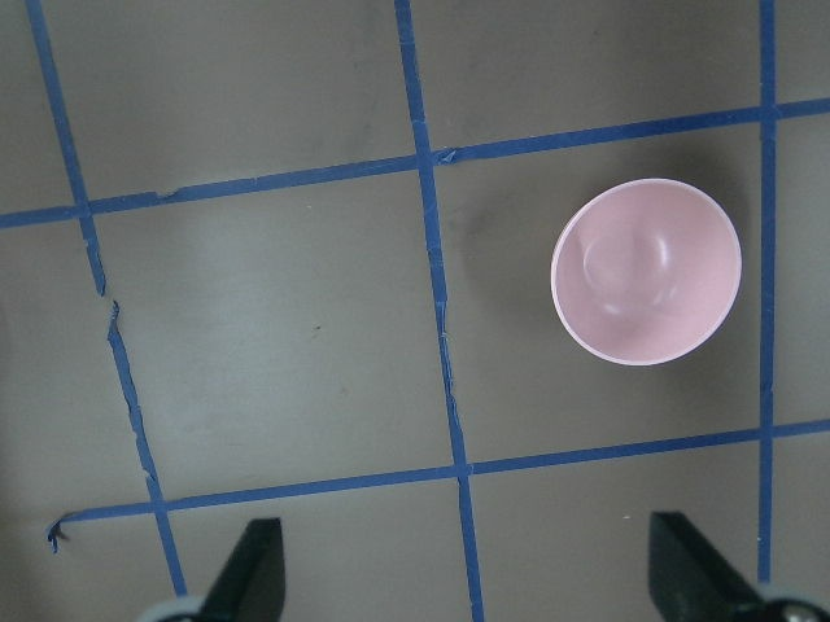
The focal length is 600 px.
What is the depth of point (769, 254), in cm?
43.2
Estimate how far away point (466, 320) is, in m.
0.44
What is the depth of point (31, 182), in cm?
42.1
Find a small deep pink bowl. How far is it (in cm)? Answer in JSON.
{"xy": [646, 259], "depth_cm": 42.9}
